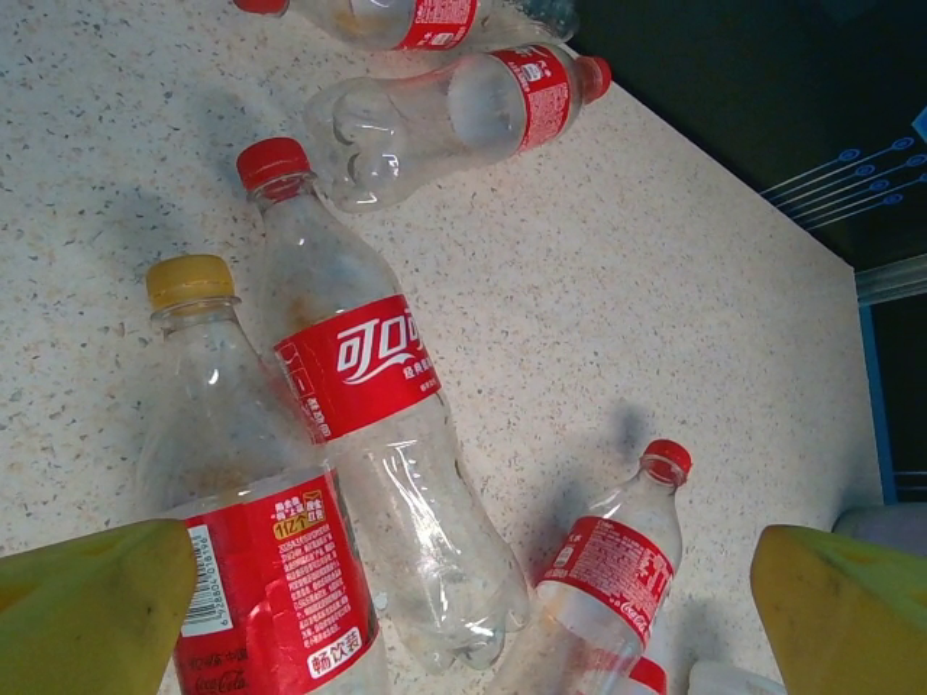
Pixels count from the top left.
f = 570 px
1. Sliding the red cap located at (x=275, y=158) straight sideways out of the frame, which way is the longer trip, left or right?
right
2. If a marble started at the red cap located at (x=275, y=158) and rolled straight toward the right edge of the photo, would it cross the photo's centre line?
yes
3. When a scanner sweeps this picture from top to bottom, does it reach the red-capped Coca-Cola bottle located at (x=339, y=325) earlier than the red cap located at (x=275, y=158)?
no
